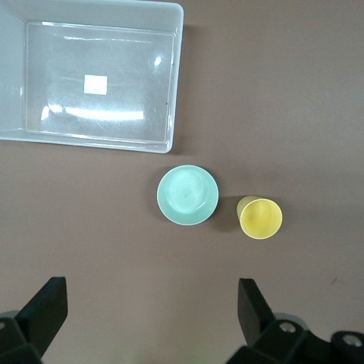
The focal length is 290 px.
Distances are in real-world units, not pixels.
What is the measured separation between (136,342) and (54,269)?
0.831ft

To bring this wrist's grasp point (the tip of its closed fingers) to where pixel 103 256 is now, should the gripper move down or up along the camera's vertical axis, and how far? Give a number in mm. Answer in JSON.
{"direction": "down", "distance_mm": 100}

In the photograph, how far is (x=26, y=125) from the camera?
0.59 metres

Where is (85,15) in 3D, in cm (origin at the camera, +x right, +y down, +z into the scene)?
(-17.4, -30.1, 52.5)

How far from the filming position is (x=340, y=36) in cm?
57.6

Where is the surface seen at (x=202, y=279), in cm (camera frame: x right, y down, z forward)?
(4.5, 21.5, 64.7)

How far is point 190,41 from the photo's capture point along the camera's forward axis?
571 millimetres

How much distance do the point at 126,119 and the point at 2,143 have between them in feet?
0.87

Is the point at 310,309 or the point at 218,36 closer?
the point at 218,36

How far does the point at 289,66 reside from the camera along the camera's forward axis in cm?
58.3

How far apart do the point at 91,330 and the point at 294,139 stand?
61.4 cm

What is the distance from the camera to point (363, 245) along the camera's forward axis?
0.64m

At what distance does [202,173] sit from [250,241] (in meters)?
0.18

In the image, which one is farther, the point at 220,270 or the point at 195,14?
the point at 220,270

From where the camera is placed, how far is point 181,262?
640 mm

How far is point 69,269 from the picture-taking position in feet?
2.09

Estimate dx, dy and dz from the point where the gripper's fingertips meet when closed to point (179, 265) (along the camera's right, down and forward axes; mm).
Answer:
(12, 120, 479)

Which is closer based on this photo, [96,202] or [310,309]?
[96,202]

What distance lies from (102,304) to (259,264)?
36.1cm

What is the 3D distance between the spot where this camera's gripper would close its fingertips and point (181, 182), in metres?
0.45

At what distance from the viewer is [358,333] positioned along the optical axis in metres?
0.10

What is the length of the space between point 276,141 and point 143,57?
313mm

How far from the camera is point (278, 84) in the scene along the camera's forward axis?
0.59m

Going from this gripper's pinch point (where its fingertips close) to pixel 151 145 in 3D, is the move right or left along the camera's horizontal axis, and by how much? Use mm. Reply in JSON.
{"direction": "left", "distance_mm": 46}

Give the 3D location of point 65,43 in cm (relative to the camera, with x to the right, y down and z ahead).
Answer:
(-22.9, -27.1, 56.7)
